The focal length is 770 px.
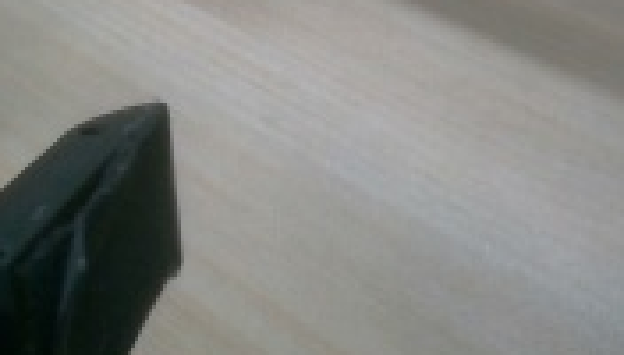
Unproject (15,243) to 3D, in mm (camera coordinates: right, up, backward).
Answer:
(-24, -5, -67)

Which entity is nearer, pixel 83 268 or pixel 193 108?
pixel 83 268

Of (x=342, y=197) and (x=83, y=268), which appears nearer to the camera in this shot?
(x=83, y=268)

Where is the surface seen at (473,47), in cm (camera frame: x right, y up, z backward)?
(3.1, 2.5, -14.5)

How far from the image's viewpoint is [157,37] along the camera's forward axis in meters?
0.162

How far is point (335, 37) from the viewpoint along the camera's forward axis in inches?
6.02

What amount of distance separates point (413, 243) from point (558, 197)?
0.026m

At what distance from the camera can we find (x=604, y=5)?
143mm

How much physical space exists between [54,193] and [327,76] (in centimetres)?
8.1

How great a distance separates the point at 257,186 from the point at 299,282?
2.0 cm

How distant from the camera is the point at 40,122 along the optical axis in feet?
0.523

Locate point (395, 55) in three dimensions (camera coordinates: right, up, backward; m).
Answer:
(0.016, 0.024, -0.148)

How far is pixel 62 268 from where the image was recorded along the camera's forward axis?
7.1 cm

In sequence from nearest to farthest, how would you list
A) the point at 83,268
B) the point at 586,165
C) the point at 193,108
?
1. the point at 83,268
2. the point at 586,165
3. the point at 193,108

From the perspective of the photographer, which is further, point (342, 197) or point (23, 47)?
point (23, 47)

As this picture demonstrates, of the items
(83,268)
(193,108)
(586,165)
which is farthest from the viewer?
(193,108)

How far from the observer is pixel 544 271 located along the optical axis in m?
0.126

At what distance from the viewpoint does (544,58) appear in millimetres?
141

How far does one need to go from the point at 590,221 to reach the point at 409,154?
3.4 centimetres

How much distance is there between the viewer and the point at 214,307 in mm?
136

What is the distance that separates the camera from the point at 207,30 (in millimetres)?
160

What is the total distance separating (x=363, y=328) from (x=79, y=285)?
0.213 feet

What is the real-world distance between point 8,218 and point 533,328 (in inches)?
3.28
